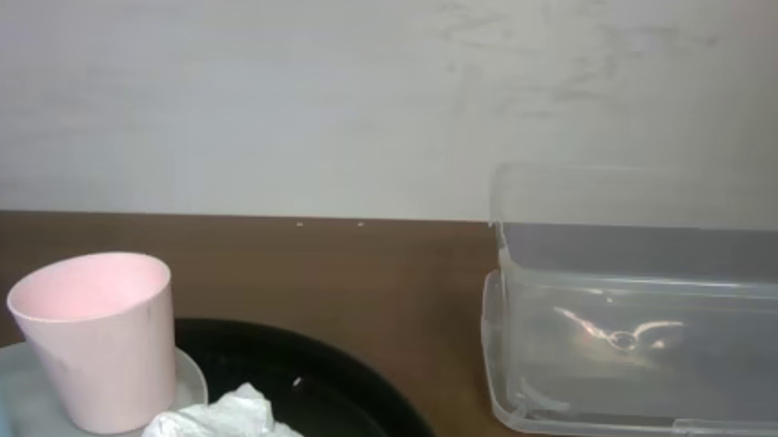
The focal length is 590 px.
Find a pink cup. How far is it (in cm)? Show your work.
Pixel: (119, 284)
Endpoints: (87, 256), (96, 432)
Apparent span = sqrt((96 - 87)^2 + (432 - 256)^2) = 176 px
Real span: about 10.0 cm
Distance = focal length * real span / apparent span = 590 * 10.0 / 176 = 33.5 cm
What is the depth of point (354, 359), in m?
0.374
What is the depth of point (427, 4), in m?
0.529
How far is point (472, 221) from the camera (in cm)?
62.9
